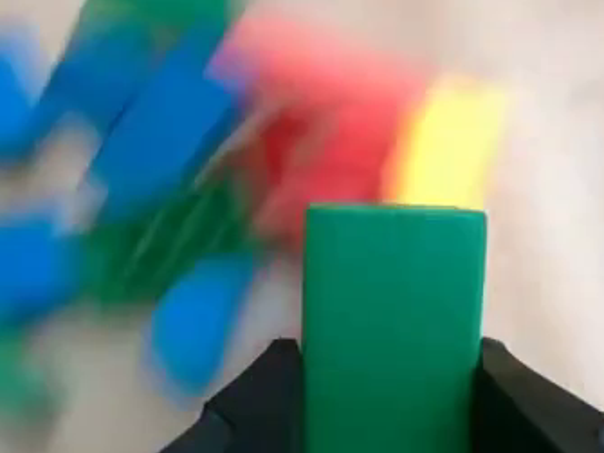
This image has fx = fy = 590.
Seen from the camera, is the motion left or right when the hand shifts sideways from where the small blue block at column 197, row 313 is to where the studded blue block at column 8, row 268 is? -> Left.
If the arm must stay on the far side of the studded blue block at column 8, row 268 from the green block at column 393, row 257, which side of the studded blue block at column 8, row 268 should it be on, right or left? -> Left.
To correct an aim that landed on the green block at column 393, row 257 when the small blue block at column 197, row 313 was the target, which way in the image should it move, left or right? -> Left.
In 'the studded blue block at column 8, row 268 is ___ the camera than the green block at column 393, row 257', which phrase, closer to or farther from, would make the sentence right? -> Farther from.
